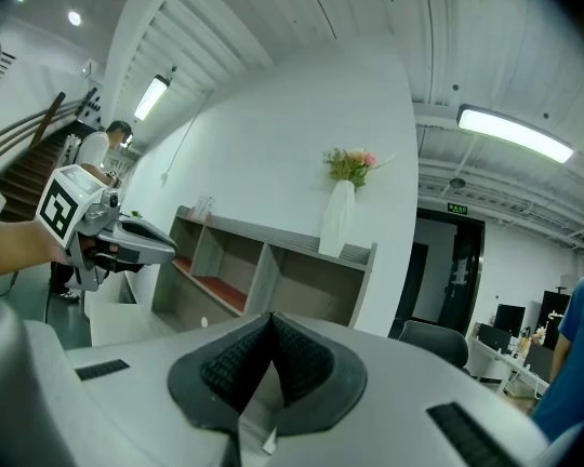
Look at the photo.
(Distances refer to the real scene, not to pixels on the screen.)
(1) Measure how far the spot at pixel (267, 160) and the spot at pixel (377, 104) are from each other.
Solution: 54.3 cm.
(2) I want to know how far the spot at pixel (174, 188) is from the camera.
Solution: 116.0 cm.
(3) Please report the distance between the lens and the spot at pixel (227, 91).
Solution: 128.5 cm.
(4) dist the spot at pixel (174, 188) to the spot at pixel (367, 346)?
Solution: 156.4 cm.
(5) How far away does the spot at pixel (377, 104) sit from the point where this was shot?
Solution: 54.1 cm.
(6) Is it the spot at pixel (143, 207) or the spot at pixel (367, 346) that's farther from the camera?
Solution: The spot at pixel (143, 207).
(7) distance camera the spot at pixel (295, 120)
Solution: 71.2 cm.
